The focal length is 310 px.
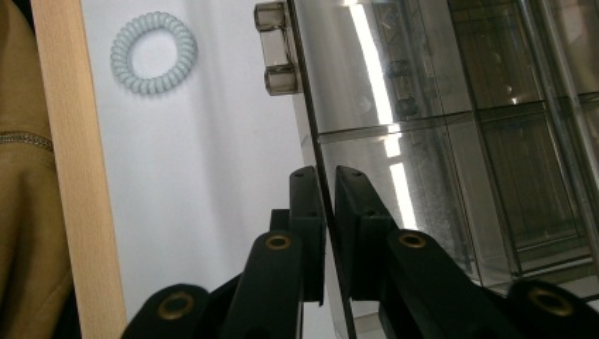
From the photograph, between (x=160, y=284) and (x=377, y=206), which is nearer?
(x=377, y=206)

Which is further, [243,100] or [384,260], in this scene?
[243,100]

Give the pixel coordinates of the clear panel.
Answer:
(394, 137)

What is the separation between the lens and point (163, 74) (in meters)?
0.194

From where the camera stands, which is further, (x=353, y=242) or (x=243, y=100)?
(x=243, y=100)

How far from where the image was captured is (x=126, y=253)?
187 mm

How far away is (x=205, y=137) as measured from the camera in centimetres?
19.8

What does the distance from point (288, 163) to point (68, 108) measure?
15.6 centimetres

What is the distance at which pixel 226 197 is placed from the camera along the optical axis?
0.641 ft

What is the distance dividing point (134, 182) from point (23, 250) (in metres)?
0.100

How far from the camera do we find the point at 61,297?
21.4 centimetres

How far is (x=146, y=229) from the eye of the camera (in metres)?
0.189

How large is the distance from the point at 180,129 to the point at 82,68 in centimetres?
8.8

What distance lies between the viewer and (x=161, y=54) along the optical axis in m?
0.200

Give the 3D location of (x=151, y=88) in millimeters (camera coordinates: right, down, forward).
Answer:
(-93, -51, 193)

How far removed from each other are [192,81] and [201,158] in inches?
2.04

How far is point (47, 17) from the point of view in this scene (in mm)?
213

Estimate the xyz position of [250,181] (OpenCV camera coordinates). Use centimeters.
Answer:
(-3.1, 0.8, 19.8)
